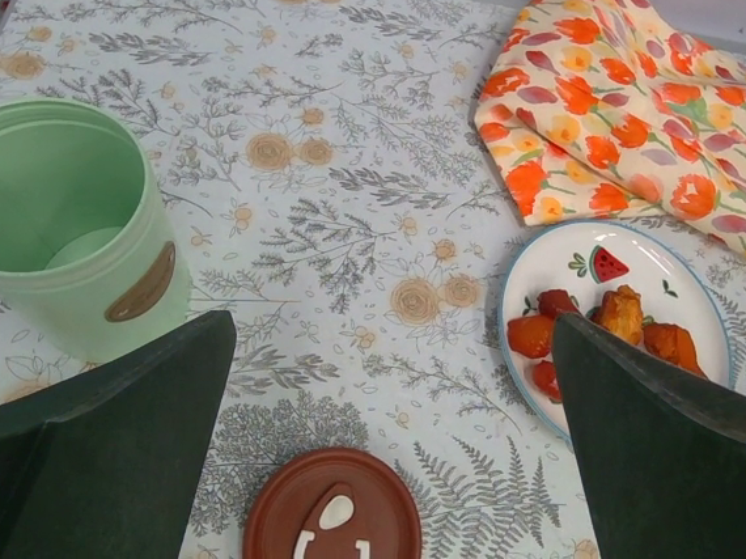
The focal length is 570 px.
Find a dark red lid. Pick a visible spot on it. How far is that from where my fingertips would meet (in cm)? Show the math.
Where the fingertips would meet: at (393, 322), depth ≈ 14.9 cm
Dark red lid: at (335, 473), depth ≈ 37.5 cm
Ahead = object depth - fingertip depth = 37.5 - 14.9 = 22.6 cm
Right of the fingertips ≈ -4.2 cm
Down from the fingertips ≈ 13.0 cm
Straight-line distance = √(ahead² + right² + down²) = √(22.6² + (-4.2)² + 13.0²) = 26.4 cm
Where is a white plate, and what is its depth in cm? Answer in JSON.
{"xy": [551, 265], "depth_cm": 48.6}
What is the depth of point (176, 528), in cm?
11.2
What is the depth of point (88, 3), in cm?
52.3
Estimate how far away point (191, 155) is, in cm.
47.4
